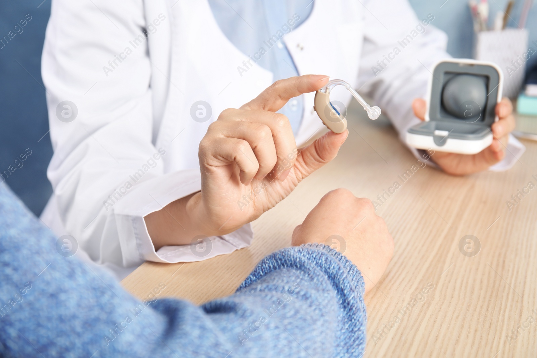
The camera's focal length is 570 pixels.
Work out how long the white hearing aid case at (459, 108) is. (in millimeters) Answer: approx. 95 mm
How wide is the clear ear tube of hearing aid, for grasping purposes (millimeters)? Answer: approx. 4 mm
Is the pen holder cup's width bigger than 100 mm? Yes or no? Answer: no
Measure the width of the white hearing aid case at (459, 108) from the image. (in millimeters) Answer: approx. 68 mm
Which one is deeper in the image, the white hearing aid case at (459, 108) or the pen holder cup? Answer: the pen holder cup
